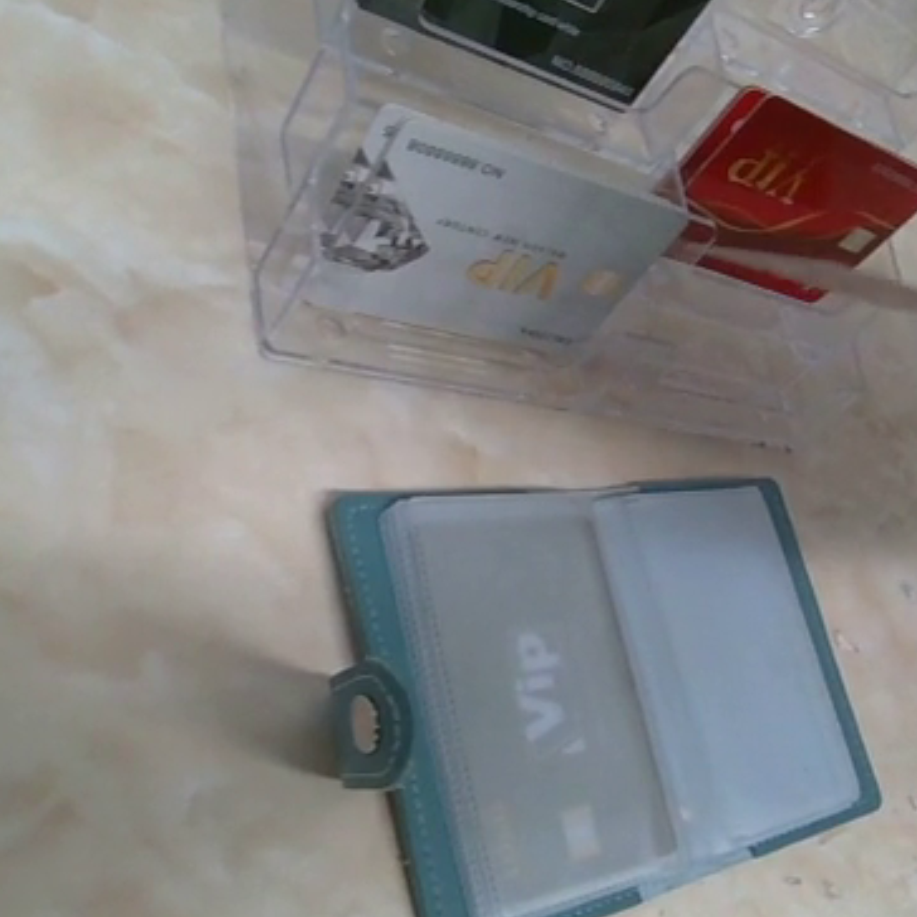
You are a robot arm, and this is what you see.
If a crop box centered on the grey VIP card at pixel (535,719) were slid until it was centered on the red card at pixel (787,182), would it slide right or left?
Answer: Right
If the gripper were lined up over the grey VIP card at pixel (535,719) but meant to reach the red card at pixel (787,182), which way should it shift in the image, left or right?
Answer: Right
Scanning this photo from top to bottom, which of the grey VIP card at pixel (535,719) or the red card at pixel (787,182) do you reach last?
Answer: The grey VIP card
